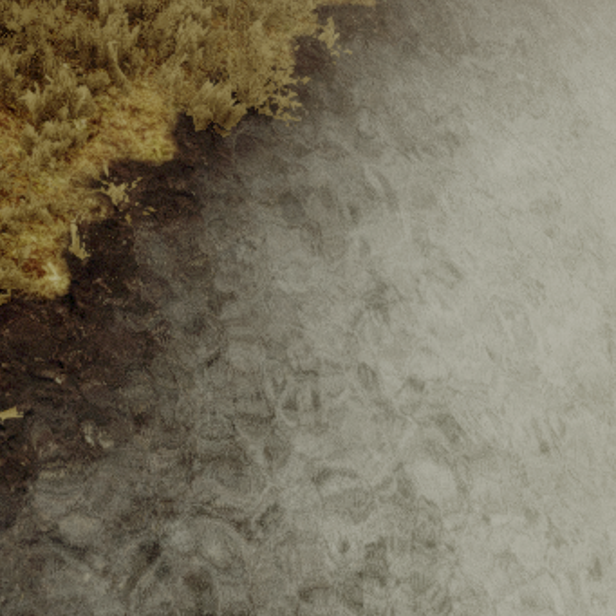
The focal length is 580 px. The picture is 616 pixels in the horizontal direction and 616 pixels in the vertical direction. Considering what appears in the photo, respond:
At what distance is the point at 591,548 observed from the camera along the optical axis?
5001 mm

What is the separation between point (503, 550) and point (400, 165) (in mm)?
3787

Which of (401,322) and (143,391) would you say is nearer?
(143,391)

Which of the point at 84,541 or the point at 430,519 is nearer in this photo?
the point at 84,541

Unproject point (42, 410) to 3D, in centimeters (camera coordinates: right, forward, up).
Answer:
(-158, 374, -63)

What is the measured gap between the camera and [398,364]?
496 centimetres

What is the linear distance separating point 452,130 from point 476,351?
107 inches

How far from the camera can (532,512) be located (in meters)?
4.91

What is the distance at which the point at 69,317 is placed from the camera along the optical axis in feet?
13.1

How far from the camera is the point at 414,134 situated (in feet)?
20.4

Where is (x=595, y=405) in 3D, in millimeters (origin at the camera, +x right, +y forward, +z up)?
(3029, 5742, -1027)

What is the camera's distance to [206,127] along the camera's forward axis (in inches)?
198

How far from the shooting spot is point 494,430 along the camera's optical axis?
509 centimetres

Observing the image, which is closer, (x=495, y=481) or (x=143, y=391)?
(x=143, y=391)

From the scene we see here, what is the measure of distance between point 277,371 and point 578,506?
124 inches

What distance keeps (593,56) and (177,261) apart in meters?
7.83

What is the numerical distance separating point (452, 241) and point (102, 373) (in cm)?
356

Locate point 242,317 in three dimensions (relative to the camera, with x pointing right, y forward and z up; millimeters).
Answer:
(-469, 4524, -71)

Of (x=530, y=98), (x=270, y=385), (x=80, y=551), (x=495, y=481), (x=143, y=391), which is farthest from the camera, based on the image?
(x=530, y=98)

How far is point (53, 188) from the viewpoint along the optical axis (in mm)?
4294

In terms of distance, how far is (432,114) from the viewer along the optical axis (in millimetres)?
6464

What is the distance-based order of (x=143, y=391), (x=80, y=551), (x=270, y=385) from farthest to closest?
(x=270, y=385) → (x=143, y=391) → (x=80, y=551)

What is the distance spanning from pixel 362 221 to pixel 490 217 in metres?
1.72
